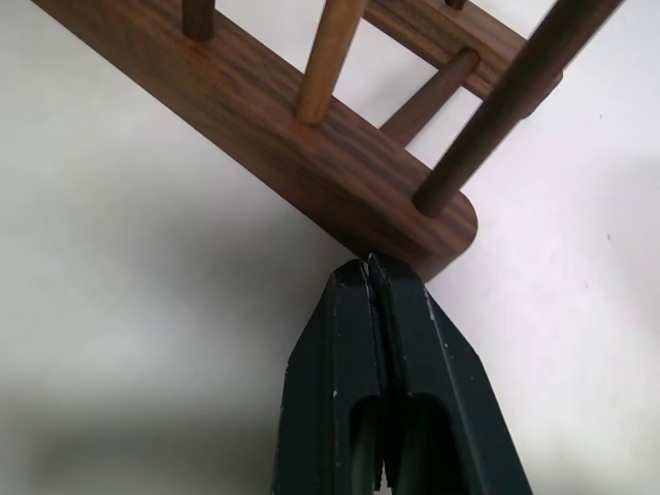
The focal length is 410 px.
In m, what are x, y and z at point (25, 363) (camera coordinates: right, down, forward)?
(-0.057, 0.022, 0.077)

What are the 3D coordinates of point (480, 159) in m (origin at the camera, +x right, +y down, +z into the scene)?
(0.029, -0.016, 0.075)

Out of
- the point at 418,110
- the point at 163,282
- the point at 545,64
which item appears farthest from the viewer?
the point at 418,110

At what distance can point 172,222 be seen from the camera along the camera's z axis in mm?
98

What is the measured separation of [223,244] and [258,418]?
0.040 metres

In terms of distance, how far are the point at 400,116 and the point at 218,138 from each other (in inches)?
2.08

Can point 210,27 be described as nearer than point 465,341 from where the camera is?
No

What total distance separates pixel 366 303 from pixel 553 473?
0.209ft

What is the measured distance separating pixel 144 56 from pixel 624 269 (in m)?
0.159

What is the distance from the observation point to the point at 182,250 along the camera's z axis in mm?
96

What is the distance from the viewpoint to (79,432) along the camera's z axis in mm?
74

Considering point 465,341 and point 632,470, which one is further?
point 632,470

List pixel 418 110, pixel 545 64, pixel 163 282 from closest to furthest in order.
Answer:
pixel 545 64 → pixel 163 282 → pixel 418 110

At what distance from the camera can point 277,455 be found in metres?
0.053

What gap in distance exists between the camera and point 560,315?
115mm

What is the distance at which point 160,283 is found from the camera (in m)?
0.091

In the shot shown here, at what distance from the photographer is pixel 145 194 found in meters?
0.100

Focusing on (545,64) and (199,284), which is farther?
(199,284)

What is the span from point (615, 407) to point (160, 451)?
0.111 meters

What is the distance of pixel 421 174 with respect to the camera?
0.096 m

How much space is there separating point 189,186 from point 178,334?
0.038m

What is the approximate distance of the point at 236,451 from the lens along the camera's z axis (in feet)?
0.259

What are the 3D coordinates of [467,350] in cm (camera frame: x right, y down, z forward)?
(2.3, 1.7, 6.5)
